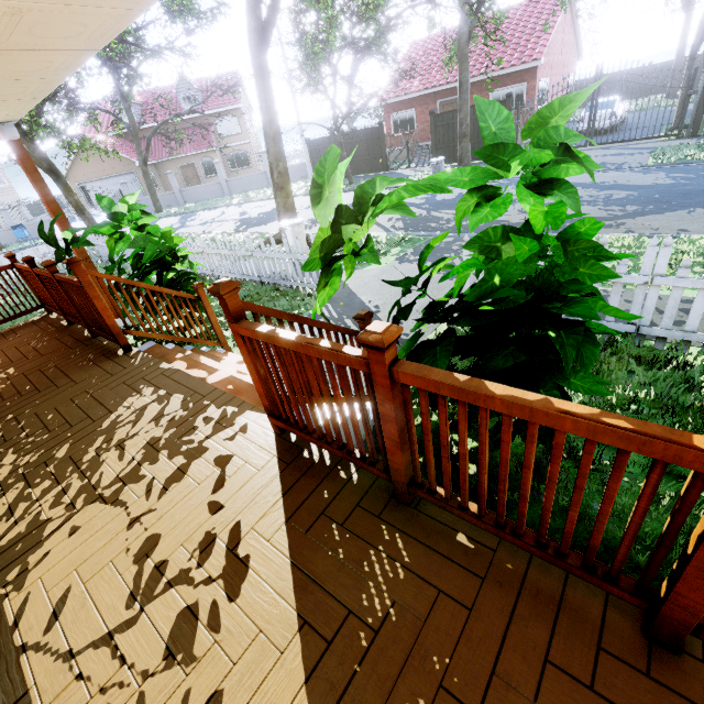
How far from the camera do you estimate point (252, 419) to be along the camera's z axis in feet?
9.12

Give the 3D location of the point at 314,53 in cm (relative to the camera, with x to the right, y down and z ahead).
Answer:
(-123, -969, 1142)

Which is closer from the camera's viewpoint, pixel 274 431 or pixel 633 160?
pixel 274 431

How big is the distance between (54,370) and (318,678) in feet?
15.2

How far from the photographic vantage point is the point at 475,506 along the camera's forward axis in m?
1.66

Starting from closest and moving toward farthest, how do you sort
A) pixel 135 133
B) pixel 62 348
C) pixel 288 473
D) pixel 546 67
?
pixel 288 473 → pixel 62 348 → pixel 546 67 → pixel 135 133

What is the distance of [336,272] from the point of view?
2.56 metres

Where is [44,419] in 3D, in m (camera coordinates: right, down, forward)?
(-2.93, 0.64, 3.35)

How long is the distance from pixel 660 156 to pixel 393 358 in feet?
52.1

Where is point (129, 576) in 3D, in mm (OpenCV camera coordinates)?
(-1188, 1199, 1877)

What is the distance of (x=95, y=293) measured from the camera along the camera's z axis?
12.8ft

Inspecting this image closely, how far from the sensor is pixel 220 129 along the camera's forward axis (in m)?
34.4

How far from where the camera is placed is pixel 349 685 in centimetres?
135

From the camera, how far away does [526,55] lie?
18.8 metres

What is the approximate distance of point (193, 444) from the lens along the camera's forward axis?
266cm

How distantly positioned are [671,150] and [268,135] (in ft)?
44.0

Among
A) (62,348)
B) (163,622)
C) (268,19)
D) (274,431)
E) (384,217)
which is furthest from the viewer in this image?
(384,217)

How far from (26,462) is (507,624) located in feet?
11.7

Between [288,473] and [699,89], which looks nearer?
[288,473]

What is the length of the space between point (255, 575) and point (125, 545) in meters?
0.88

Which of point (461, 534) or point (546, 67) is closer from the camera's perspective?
point (461, 534)

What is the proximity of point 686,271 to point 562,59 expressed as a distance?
90.6 ft

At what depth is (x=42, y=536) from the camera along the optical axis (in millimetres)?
2207
